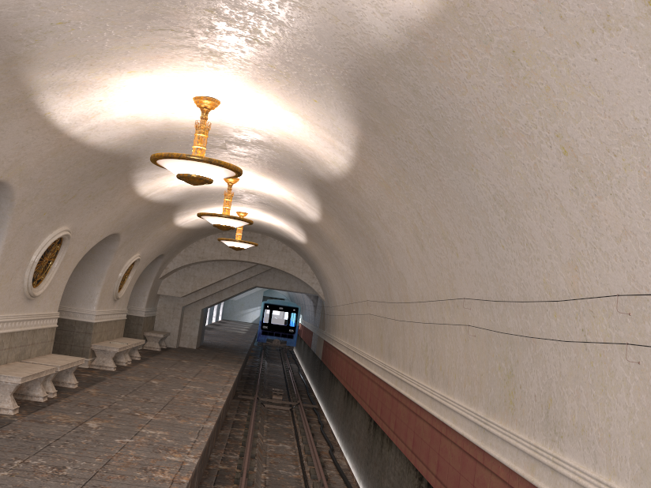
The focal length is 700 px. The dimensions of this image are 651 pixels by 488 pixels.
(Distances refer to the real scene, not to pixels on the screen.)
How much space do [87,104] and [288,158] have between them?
2.98 meters

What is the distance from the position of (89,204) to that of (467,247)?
7.11 m

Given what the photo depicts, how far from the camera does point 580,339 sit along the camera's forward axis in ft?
13.2

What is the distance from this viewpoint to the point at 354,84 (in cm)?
543

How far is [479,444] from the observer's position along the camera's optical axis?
18.9 feet

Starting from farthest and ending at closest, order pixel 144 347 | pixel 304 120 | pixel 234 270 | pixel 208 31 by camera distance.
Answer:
1. pixel 234 270
2. pixel 144 347
3. pixel 304 120
4. pixel 208 31

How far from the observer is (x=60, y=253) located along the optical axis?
11.2m

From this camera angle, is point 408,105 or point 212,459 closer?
point 408,105

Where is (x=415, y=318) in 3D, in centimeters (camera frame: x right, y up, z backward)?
(108, -90, -854)

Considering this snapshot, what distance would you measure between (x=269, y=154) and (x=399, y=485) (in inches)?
186

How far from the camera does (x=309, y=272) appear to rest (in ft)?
72.0

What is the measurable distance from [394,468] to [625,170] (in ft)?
24.0

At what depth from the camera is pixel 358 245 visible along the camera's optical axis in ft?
36.1

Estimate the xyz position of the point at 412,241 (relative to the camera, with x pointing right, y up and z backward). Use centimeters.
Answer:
(92, 3, -747)

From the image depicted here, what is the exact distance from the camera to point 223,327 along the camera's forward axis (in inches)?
1709

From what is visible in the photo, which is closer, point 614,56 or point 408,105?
point 614,56

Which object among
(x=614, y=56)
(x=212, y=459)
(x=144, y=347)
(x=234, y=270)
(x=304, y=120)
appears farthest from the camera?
(x=234, y=270)

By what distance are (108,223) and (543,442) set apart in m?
9.80

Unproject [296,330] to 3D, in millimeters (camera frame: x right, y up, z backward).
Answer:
(-1590, -4737, -38427)

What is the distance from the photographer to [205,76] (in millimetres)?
6802

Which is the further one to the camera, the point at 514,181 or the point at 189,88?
the point at 189,88

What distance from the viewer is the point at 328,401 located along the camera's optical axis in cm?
1964

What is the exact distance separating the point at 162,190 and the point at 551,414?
9601 mm
